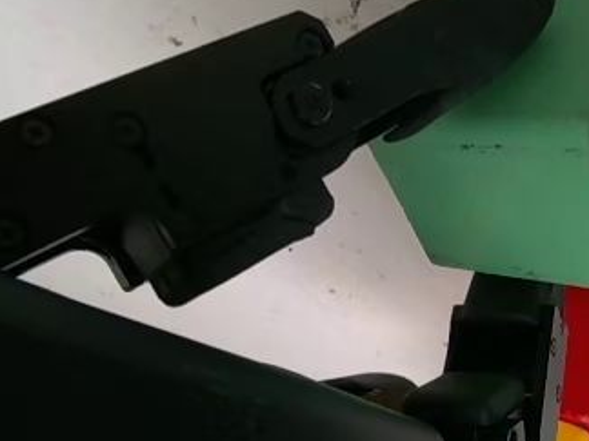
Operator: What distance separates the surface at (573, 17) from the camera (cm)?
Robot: 13.4 cm from the camera.
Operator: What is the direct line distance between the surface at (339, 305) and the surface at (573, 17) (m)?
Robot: Straight line: 0.241 m.
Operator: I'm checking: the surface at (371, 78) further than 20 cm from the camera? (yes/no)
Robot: No.
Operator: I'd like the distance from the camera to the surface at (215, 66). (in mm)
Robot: It's roughly 89 mm from the lens.
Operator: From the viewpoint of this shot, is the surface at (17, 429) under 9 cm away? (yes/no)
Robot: Yes.
